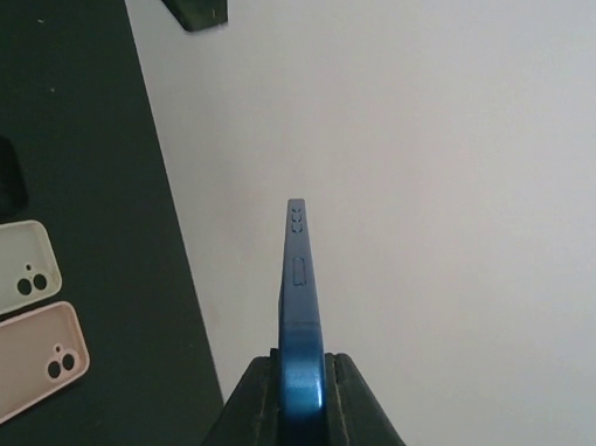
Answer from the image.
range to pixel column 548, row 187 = 51.6 centimetres
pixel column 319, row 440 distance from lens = 7.5 centimetres
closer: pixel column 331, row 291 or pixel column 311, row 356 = pixel column 311, row 356
